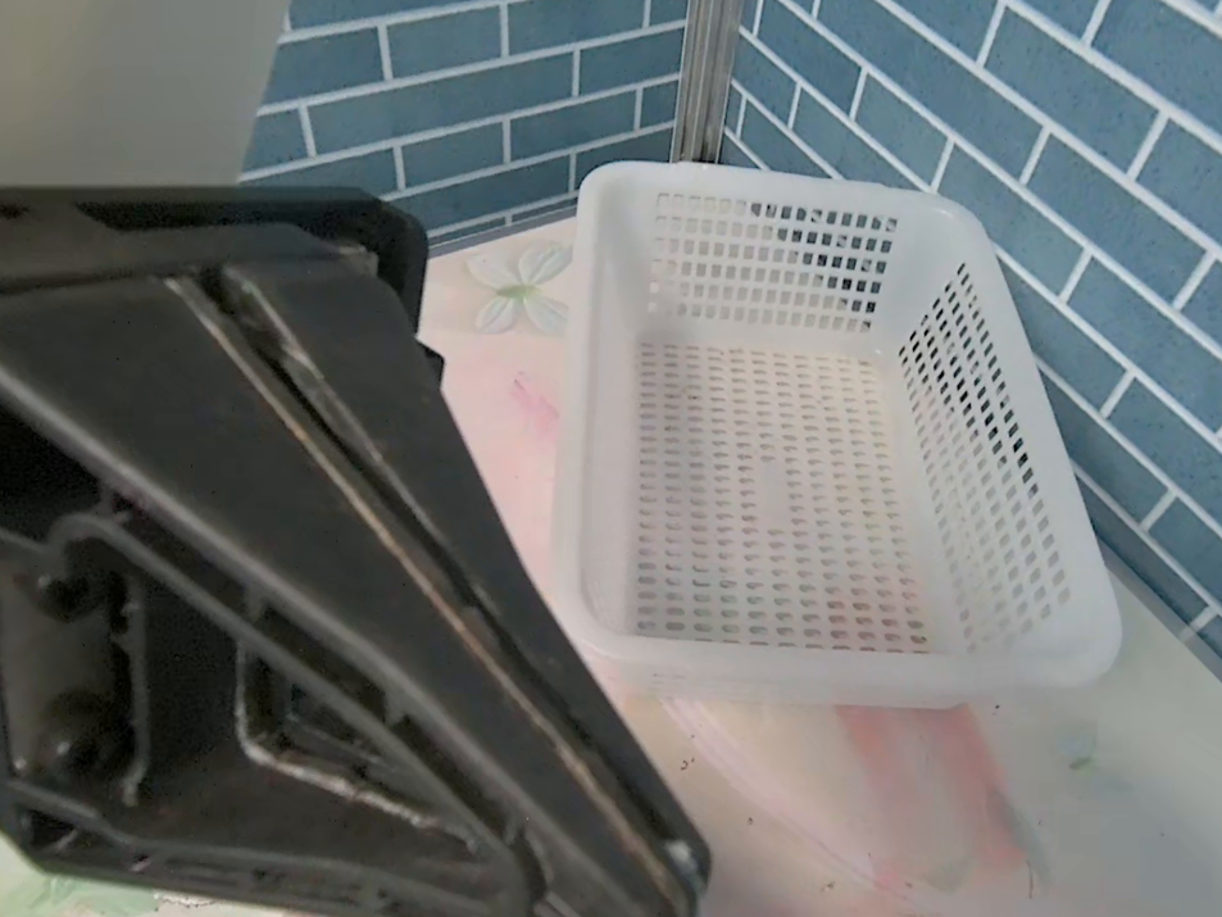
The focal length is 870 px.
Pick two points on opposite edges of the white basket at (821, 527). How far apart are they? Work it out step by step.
Physical span ≈ 26.8 cm
Opposite edges: (564, 420), (1068, 459)
Span in pixels = √((1068 − 564)² + (459 − 420)²) = 506 px
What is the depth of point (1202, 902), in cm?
44.9
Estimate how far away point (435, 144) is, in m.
0.661
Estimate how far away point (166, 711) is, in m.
0.098
